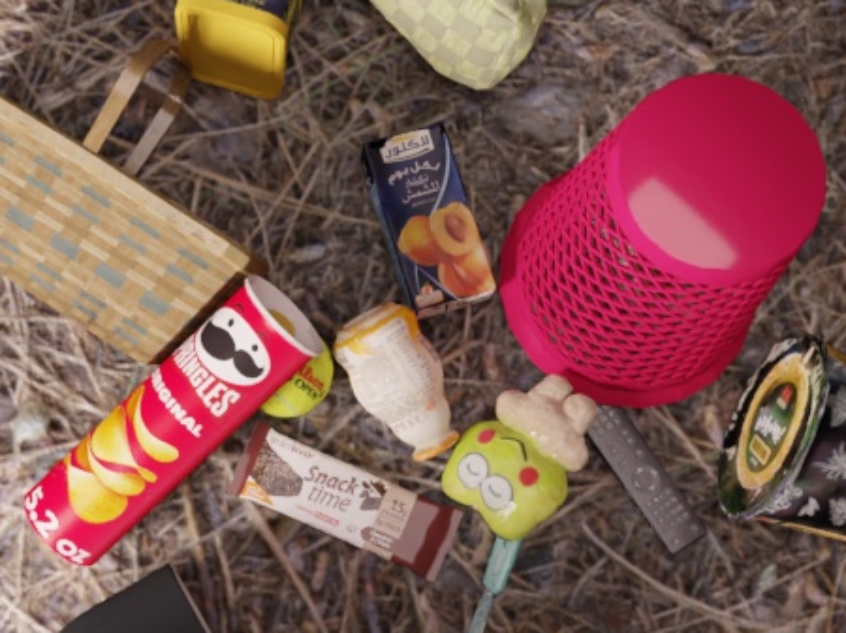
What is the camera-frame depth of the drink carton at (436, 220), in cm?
122.1
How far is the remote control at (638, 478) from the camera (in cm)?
121.0
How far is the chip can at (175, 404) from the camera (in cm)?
114.6
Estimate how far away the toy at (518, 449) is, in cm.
118.2
